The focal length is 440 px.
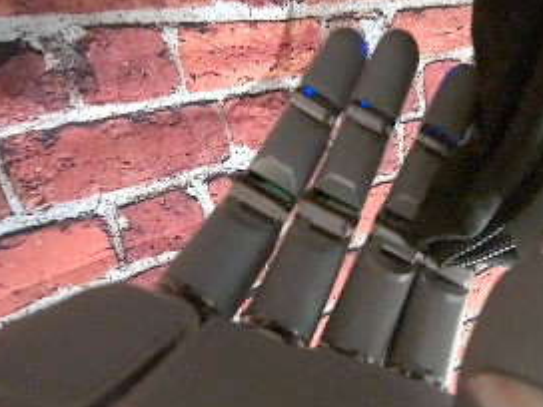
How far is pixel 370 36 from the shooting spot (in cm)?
58.6

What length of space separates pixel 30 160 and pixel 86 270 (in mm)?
98

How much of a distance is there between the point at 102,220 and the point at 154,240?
4.9cm

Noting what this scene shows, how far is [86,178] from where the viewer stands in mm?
464

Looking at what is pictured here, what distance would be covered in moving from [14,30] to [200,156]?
165 mm

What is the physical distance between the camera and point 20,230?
0.442 metres

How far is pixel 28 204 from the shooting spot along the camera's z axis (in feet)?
1.455

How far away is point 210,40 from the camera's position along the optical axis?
1.651ft

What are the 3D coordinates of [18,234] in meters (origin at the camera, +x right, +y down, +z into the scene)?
(-0.196, 0.027, 0.442)

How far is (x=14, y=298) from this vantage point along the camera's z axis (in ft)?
1.457

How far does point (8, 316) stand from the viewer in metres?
0.443

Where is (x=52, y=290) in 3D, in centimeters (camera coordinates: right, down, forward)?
(-18.2, 7.3, 46.0)

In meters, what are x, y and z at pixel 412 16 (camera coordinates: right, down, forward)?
(0.196, -0.240, 0.608)

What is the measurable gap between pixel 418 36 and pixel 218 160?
32.5 cm

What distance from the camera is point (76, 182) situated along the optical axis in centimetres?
46.1

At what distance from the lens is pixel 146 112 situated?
48.2cm

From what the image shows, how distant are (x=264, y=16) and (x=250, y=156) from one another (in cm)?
14.2
